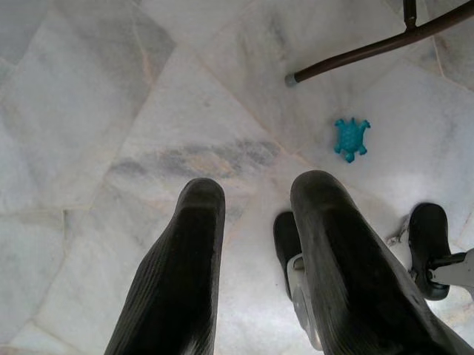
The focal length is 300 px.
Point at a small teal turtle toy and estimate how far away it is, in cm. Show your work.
Position in the image: (350, 137)
Endpoints: (351, 161), (352, 118)
Span in pixels = sqrt((352 - 351)^2 + (161 - 118)^2) = 43 px
Actual span: about 8.6 cm
Distance from the camera = focal length * actual span / span in pixels = 300 * 8.6 / 43 = 60.0 cm
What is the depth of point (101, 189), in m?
0.659
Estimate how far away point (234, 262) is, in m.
0.628
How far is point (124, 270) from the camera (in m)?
0.652
